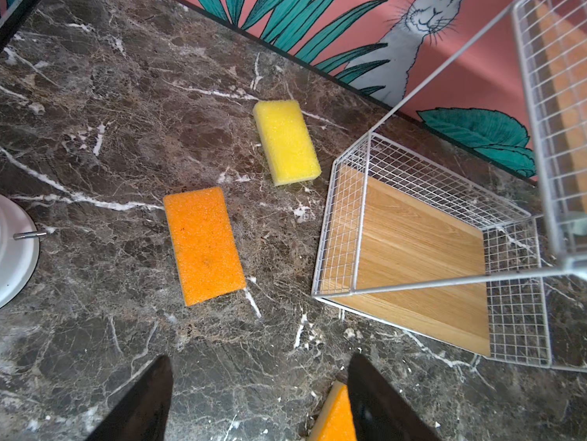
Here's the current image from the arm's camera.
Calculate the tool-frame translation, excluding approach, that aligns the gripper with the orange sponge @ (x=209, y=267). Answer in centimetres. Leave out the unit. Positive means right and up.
-5.4, -8.8
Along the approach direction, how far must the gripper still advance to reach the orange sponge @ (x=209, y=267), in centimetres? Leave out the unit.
17.4
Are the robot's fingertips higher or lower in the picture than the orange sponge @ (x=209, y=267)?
lower
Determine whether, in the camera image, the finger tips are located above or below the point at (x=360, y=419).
above
